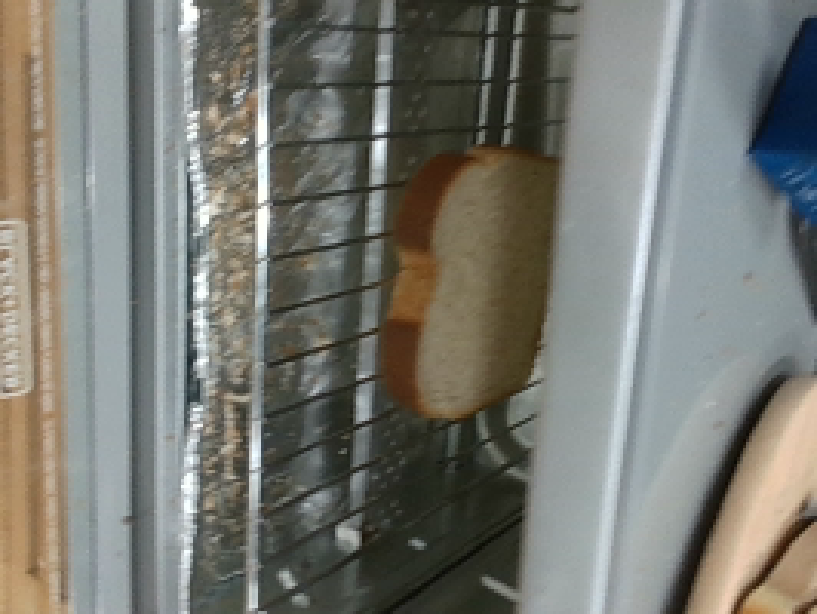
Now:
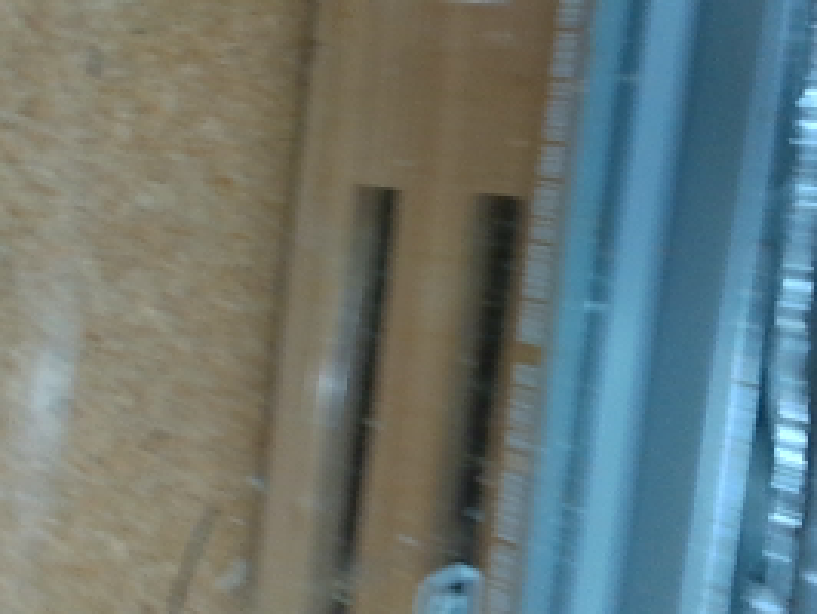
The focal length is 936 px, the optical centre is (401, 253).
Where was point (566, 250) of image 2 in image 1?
[66, 88]
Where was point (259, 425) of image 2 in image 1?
out of view
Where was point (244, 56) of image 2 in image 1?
out of view
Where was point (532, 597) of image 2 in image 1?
[73, 241]
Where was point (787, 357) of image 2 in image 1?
[191, 141]
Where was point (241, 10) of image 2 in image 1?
out of view
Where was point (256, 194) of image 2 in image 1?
out of view
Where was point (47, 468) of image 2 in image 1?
out of view
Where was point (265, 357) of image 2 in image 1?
out of view
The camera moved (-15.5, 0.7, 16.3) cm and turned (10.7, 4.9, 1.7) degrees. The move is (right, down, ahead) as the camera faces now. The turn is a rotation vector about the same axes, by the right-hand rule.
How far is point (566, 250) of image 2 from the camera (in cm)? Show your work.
Match in image 1: (66, 88)
Lens distortion: small
With the camera's turn undone = (66, 88) rotated by (-10.7, -4.9, -1.7) degrees = (-24, 273)
Disparity in x = -24 - 566 = -590 px
Pixels from centre = -24 - 401 = -425 px
Depth = (focal length * move right - pixels from centre * move ahead) / disparity = (936 * (-15.5) - (-425) * 16.3) / (-590) = (-14508 - (-6927.5)) / (-590) = -7580.5 / (-590) = 12.8 cm
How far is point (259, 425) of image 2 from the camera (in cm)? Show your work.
Match in image 1: out of view, so can't triangulate
Depth by eye ≈ 17.9 cm
